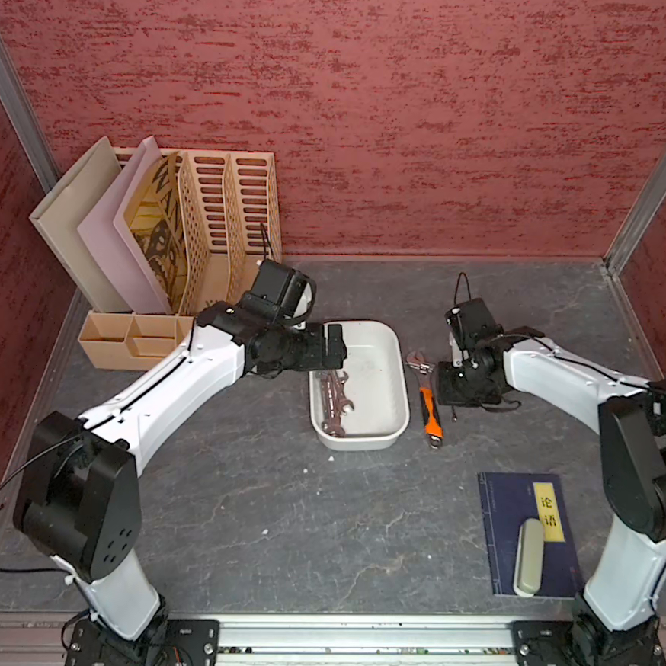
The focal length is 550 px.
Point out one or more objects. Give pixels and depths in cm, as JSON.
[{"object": "orange handled adjustable wrench", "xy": [433, 430], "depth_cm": 96.1}, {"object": "brown illustrated comic book", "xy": [161, 216], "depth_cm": 101.1}, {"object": "grey-green folder board", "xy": [59, 220], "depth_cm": 89.0}, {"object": "lilac folder board", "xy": [102, 237], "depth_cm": 90.9}, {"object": "beige eraser case", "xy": [529, 571], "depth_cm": 79.6}, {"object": "dark blue notebook", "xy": [509, 501], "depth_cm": 88.8}]
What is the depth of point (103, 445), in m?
0.472
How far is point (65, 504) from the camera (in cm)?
47.8
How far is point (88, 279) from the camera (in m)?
0.960
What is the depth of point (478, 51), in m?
0.905
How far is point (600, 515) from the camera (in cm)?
88.1
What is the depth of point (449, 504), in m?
0.892
